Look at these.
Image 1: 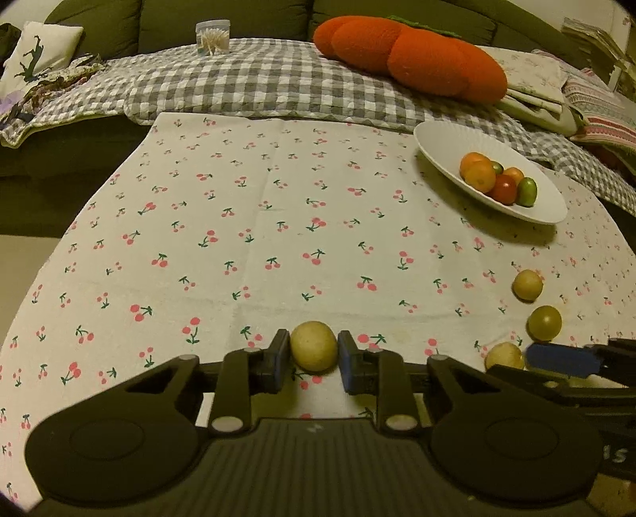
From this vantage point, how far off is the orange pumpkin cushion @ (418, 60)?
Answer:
32.5cm
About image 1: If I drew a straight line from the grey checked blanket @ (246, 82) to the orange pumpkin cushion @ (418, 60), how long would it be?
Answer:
24.5cm
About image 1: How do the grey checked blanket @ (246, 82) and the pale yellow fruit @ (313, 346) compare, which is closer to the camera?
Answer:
the pale yellow fruit
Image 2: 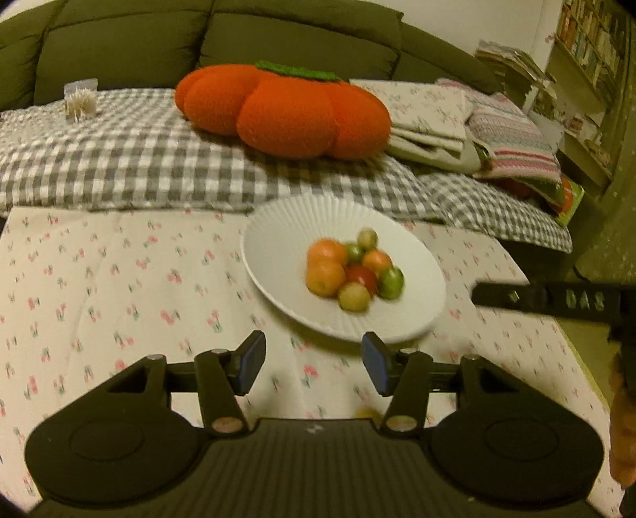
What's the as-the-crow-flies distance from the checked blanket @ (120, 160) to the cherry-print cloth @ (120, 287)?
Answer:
18.3cm
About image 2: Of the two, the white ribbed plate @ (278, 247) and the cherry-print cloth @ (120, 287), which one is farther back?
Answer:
the white ribbed plate
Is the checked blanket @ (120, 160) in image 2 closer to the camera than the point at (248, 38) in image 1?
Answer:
yes
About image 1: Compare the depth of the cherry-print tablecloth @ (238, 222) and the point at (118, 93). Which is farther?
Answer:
the point at (118, 93)
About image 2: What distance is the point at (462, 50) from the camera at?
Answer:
81.8cm
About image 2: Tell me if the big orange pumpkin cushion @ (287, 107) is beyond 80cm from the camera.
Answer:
no
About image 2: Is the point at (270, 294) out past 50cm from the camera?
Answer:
no
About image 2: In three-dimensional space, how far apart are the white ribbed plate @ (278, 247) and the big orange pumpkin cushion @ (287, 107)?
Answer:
17.8cm
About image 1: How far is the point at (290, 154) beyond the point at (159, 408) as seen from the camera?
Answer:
25.3cm
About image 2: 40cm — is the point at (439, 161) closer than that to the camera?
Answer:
no
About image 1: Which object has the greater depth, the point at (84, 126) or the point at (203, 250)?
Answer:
the point at (84, 126)
